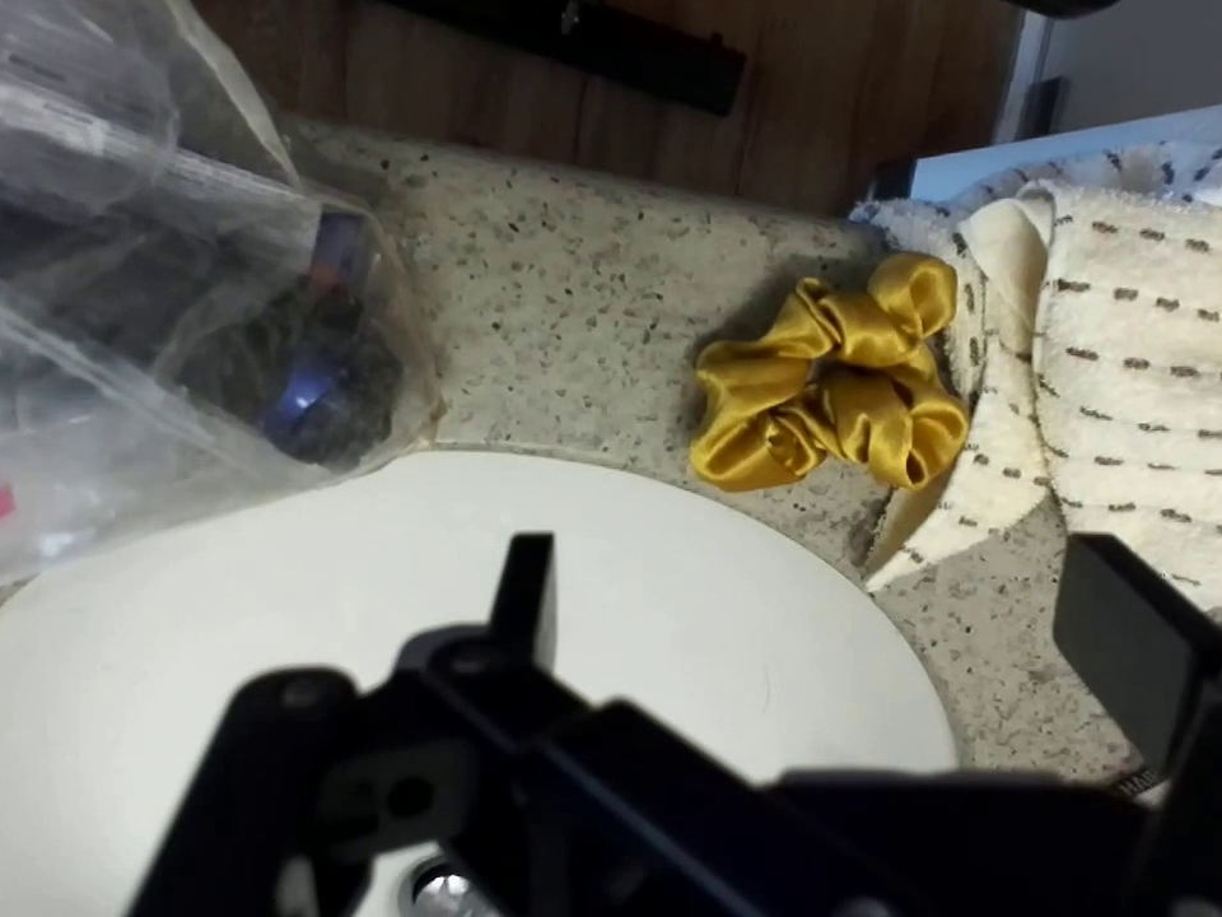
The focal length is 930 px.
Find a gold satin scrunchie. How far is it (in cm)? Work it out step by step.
Location: (868, 409)
Edges: (696, 374), (937, 370)
Apparent span = sqrt((937 - 696)^2 + (374 - 370)^2) = 241 px
Physical span ≈ 8.4 cm
Depth = focal length * physical span / apparent span = 930 * 8.4 / 241 = 32.4 cm
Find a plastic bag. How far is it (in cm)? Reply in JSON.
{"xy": [121, 354], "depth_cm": 17.7}
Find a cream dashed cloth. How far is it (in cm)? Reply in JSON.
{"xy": [1167, 339], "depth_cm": 30.9}
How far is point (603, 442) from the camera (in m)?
0.329
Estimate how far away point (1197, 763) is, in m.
0.090
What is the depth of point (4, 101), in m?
0.246
